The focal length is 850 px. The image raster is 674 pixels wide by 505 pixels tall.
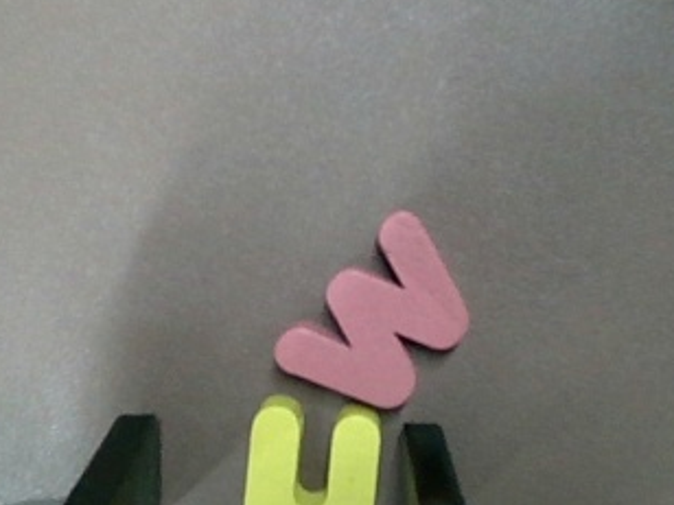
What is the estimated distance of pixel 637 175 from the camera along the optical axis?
6.17 inches

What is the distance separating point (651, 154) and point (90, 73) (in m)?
0.107

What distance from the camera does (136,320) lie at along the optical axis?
16.2cm

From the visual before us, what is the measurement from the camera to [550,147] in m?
0.157

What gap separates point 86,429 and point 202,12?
0.082m

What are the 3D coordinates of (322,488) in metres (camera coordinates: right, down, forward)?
(-0.003, 0.043, 0.162)

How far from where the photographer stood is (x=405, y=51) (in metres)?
0.157

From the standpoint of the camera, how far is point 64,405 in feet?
0.538

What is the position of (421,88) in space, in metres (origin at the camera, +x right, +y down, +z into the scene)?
(0.016, -0.031, 0.157)

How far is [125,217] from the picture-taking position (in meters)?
0.161

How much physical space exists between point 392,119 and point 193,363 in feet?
0.195

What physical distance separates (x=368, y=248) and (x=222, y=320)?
0.031m

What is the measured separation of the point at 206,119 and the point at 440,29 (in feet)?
0.155

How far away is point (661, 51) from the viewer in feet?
0.508

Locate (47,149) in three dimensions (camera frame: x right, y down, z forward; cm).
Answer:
(-5.6, -2.0, 16.1)

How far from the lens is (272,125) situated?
0.159 m

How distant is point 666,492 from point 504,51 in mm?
87

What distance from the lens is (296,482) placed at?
0.520 feet
